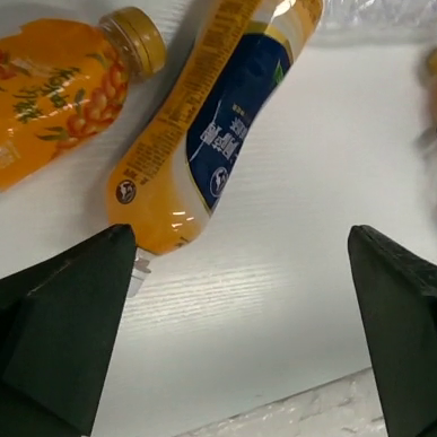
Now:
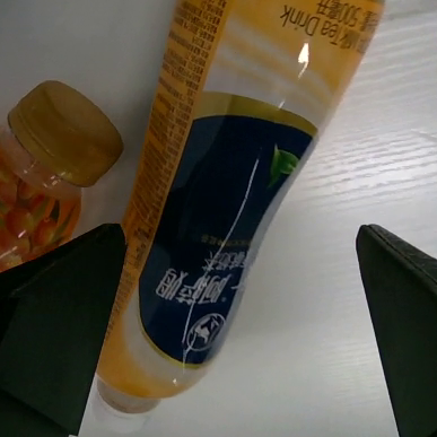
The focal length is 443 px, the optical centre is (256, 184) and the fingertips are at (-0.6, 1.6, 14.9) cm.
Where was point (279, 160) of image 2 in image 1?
[277, 71]
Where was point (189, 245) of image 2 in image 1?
[226, 108]
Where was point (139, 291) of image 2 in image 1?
[187, 137]
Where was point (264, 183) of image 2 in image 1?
[268, 83]
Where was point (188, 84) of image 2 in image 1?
[242, 16]
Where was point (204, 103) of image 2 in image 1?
[251, 26]
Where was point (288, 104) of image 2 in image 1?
[290, 39]
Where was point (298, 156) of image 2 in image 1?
[283, 74]
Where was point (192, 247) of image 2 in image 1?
[227, 110]
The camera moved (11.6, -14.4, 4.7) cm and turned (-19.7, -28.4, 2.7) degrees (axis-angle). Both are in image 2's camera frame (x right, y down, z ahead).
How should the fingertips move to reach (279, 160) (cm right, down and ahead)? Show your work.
In image 1: (277, 71)
Lens distortion: small
Corrected for the turn = (277, 71) rotated by (19.7, 28.4, -2.7) degrees = (543, -168)
Disparity in y = -168 − 160 = -328 px
Pixels from centre = -168 − 184 = -352 px
Depth = (focal length × move down − pixels from centre × move ahead) / disparity = (443 × (-14.4) − (-352) × 4.7) / (-328) = (-6379.2 − (-1654.4)) / (-328) = -4724.8 / (-328) = 14.4 cm
Right of the camera = (x − centre x) × depth / focal length = (279 − 256) × 14.4 / 443 = 0.7 cm
Down from the camera = (y − centre y) × depth / focal length = (160 − 184) × 14.4 / 443 = -0.8 cm
Offset = (right, down, depth) − fingertips = (0.7, -0.8, 14.4) − (-0.6, 1.6, 14.9) = (1.3, -2.4, -0.5) cm
Would closing now pinch that exact spot? no
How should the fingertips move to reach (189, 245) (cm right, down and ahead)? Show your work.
In image 1: (226, 108)
Lens distortion: small
Corrected for the turn = (226, 108) rotated by (19.7, 28.4, -2.7) degrees = (464, -91)
Disparity in y = -91 − 245 = -336 px
Pixels from centre = -91 − 184 = -275 px
Depth = (focal length × move down − pixels from centre × move ahead) / disparity = (443 × (-14.4) − (-275) × 4.7) / (-336) = (-6379.2 − (-1292.5)) / (-336) = -5086.7 / (-336) = 15.1 cm
Right of the camera = (x − centre x) × depth / focal length = (189 − 256) × 15.1 / 443 = -2.3 cm
Down from the camera = (y − centre y) × depth / focal length = (245 − 184) × 15.1 / 443 = 2.1 cm
Offset = (right, down, depth) − fingertips = (-2.3, 2.1, 15.1) − (-0.6, 1.6, 14.9) = (-1.7, 0.5, 0.2) cm
Would closing now pinch that exact spot? yes
